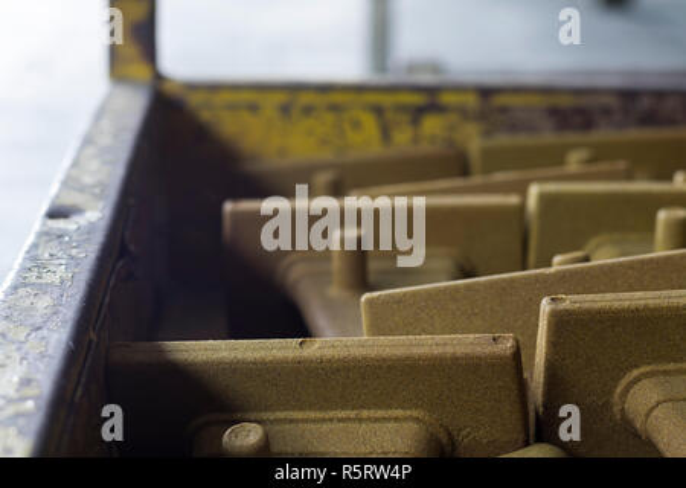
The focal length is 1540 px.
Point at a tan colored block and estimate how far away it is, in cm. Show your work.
Location: (325, 394)
Endpoints: (112, 391), (523, 397)
Apparent size = √((523 - 112)² + (397 - 391)²) = 411 px
Actual size ≈ 41.0 cm
Distance from the camera = focal length · actual size / apparent size = 1540 · 41.0 / 411 = 153.6 cm
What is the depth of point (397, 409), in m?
1.532
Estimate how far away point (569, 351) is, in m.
1.549
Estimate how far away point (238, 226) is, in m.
2.148
